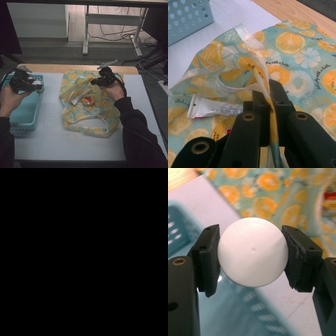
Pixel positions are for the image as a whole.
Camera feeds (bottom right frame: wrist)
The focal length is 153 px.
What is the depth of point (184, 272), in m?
0.062
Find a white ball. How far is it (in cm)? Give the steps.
Pixel: (251, 251)
Endpoints: (218, 252), (288, 252)
Size in pixels = 288 − 218 = 70 px
Real size ≈ 3.8 cm
Distance from the camera = focal length × real size ÷ size in pixels = 153 × 3.8 ÷ 70 = 8.3 cm
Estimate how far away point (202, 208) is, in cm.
28.0
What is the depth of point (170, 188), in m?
0.314
